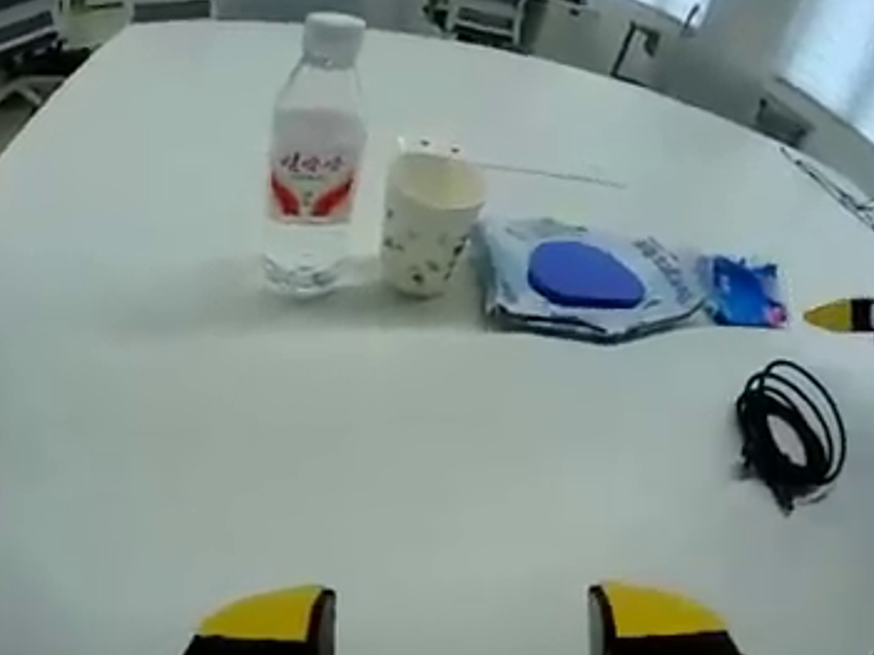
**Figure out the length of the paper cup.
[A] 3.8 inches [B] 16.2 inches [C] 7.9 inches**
A

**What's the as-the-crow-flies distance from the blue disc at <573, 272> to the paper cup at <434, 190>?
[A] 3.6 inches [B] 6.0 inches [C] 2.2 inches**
B

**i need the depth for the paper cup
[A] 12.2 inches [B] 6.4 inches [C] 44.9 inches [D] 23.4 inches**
A

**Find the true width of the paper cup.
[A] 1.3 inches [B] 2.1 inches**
B

